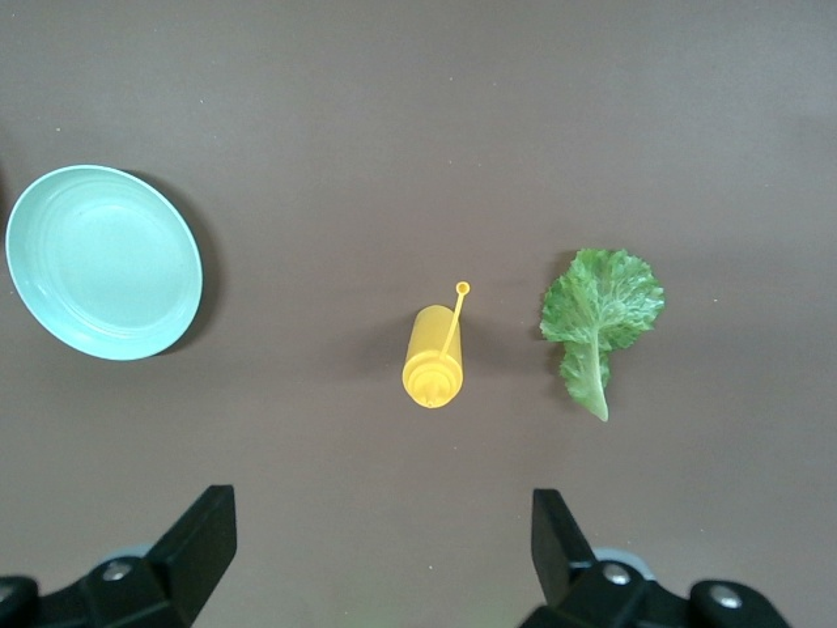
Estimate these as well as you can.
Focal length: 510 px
### how much sideways and how much vertical for the gripper to target the green lettuce leaf
right: 200 mm; up: 36 mm

### After a 200 mm push forward along its pointing axis, is the end effector still shy of the green lettuce leaf?
yes

### which way to nudge the arm for the yellow squeeze bottle, left or right
right

